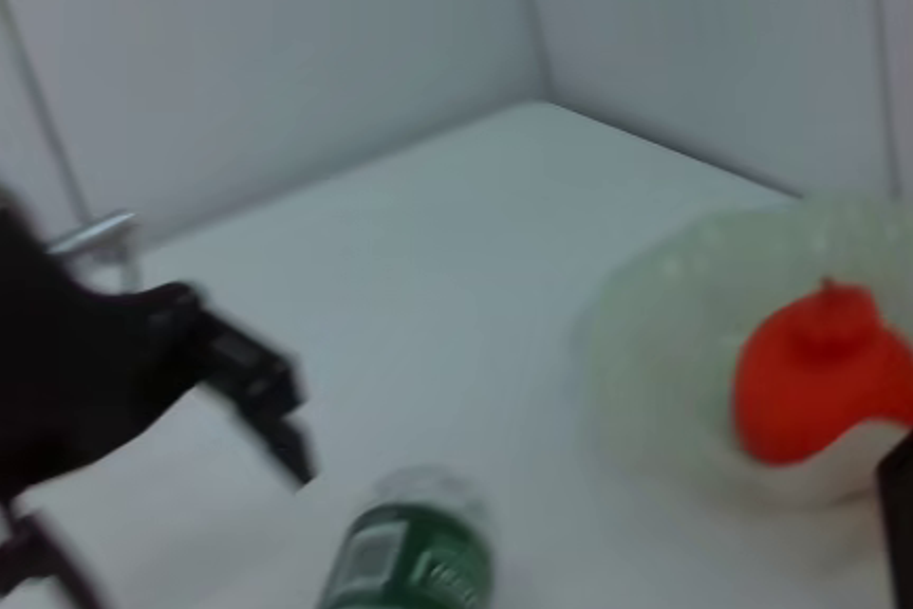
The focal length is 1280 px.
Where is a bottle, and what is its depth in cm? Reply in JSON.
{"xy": [411, 584], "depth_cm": 43.7}
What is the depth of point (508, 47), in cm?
101.6
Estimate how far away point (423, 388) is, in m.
0.659
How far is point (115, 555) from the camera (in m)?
0.573
